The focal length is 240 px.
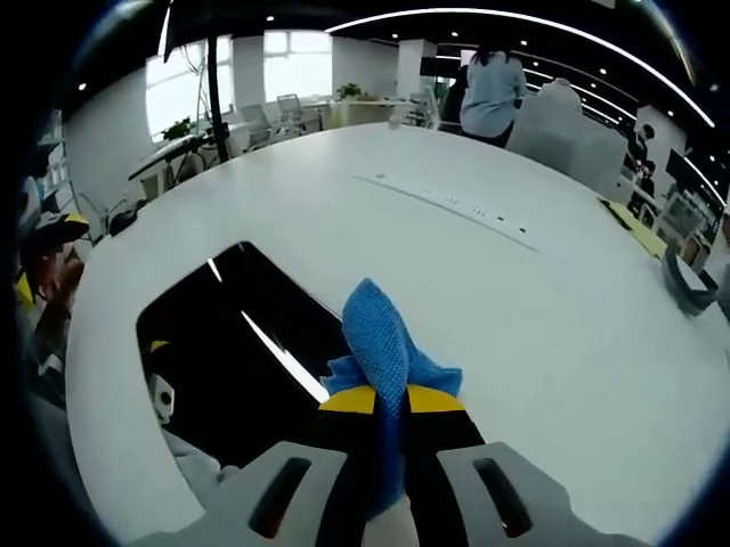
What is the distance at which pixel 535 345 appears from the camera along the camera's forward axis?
0.151 meters

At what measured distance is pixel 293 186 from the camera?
1.136 ft

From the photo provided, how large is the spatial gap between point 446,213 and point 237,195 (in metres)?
0.331

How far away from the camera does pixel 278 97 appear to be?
110.43 inches

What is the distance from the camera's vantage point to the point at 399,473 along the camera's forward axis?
7.9 cm

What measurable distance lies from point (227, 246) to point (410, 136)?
64.5 cm

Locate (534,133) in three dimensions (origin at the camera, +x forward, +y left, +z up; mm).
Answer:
(641, -583, 543)

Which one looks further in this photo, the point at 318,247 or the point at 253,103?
the point at 253,103

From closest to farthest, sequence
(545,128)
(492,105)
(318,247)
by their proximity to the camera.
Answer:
(318,247) < (545,128) < (492,105)

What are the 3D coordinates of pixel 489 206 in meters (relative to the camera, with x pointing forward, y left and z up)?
(0.309, -0.159, 0.103)

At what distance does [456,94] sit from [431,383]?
2337mm

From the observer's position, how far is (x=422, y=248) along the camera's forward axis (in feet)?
0.758

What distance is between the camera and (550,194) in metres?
0.388

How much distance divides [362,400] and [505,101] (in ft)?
6.091

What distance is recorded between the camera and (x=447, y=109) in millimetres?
1656

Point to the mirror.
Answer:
[229, 353]

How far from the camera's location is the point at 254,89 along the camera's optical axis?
9.587 feet

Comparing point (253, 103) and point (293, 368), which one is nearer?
point (293, 368)
